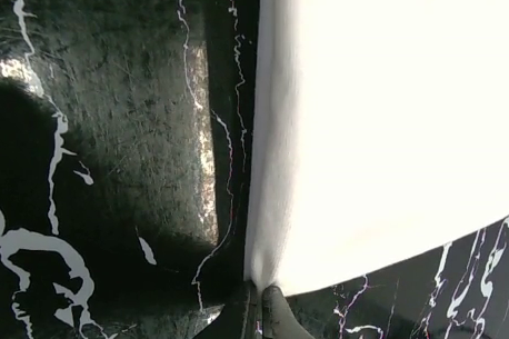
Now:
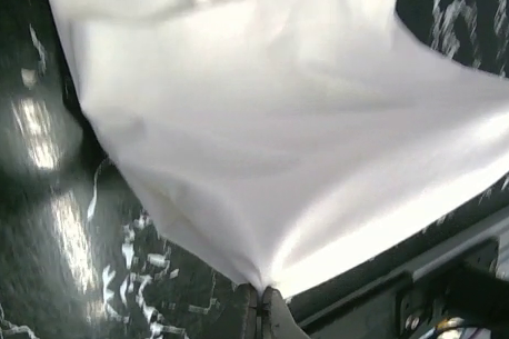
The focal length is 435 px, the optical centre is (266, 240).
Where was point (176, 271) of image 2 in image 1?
out of view
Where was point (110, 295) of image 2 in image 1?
out of view
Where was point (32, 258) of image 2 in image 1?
out of view
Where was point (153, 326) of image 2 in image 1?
out of view
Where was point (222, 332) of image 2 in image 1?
on the gripper
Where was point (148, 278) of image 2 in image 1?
out of view
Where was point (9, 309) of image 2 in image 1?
out of view
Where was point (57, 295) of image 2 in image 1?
out of view
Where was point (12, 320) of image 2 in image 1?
out of view
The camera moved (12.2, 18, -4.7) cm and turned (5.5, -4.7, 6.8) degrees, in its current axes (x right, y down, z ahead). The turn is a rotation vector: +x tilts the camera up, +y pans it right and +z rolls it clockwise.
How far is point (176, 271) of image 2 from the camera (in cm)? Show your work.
Match in image 1: out of view, so can't triangulate
Depth: about 29.3 cm
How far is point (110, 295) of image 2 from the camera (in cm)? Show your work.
Match in image 1: out of view, so can't triangulate
Depth: about 26.8 cm
